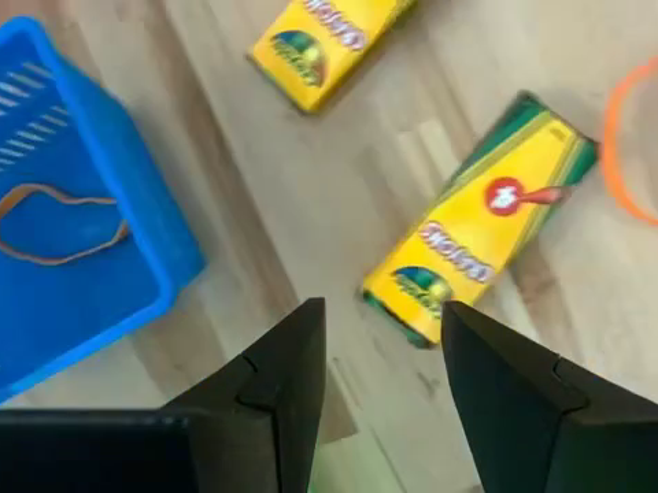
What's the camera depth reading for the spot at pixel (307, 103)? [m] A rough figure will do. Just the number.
0.18
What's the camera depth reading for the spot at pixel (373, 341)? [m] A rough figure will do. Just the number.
0.19
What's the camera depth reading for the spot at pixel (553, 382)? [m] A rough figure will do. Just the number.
0.06
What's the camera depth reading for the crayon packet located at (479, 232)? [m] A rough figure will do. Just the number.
0.17
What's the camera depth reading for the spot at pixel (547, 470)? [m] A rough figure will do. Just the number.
0.06
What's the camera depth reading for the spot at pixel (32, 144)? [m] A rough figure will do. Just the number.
0.21
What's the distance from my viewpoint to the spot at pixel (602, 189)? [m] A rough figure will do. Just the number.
0.17
